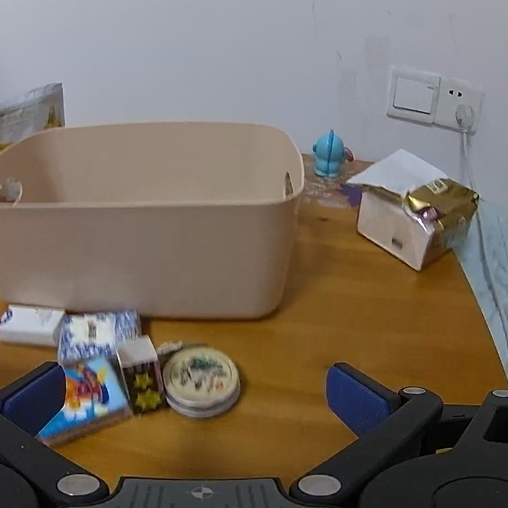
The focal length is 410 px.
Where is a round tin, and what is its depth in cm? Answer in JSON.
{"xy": [201, 381], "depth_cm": 27.0}
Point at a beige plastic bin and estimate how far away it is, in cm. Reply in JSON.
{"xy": [128, 226], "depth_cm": 27.9}
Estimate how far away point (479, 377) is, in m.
0.278
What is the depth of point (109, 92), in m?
0.677
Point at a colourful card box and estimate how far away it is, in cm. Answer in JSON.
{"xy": [90, 399], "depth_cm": 25.7}
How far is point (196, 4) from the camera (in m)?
0.560
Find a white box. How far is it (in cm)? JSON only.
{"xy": [30, 325], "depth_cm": 32.5}
